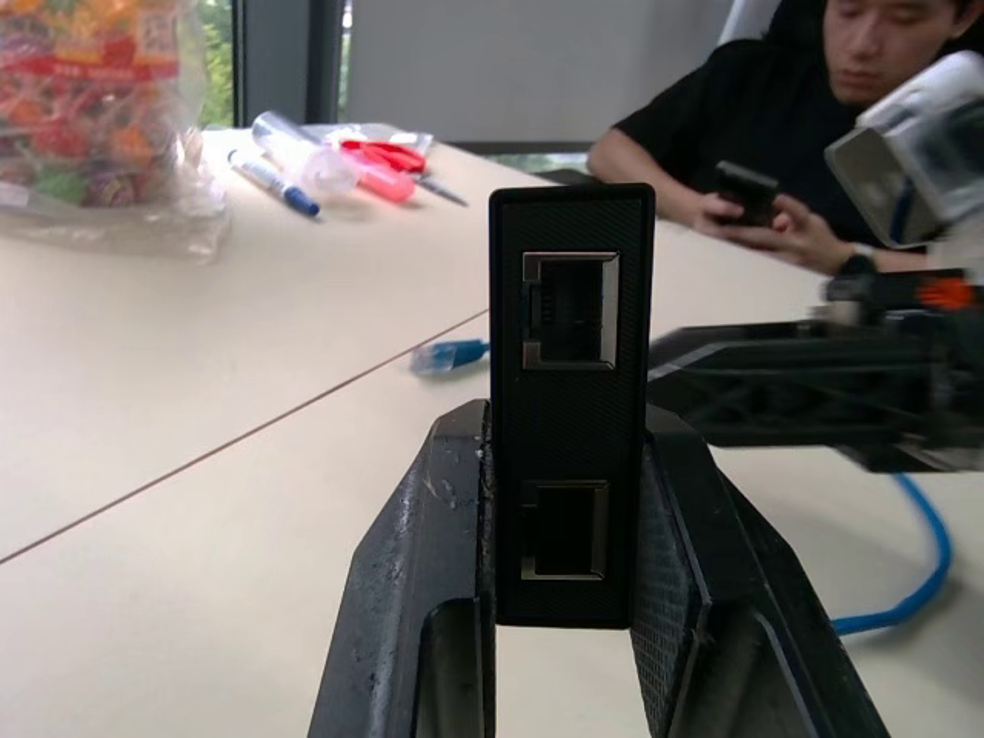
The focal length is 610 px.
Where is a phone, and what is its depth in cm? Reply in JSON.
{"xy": [744, 192], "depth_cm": 74.3}
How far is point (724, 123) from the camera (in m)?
0.94
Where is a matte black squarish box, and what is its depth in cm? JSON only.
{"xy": [571, 403], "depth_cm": 7.8}
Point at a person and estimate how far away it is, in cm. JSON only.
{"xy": [801, 117], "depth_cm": 88.3}
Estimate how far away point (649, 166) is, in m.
0.92
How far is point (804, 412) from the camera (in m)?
0.15
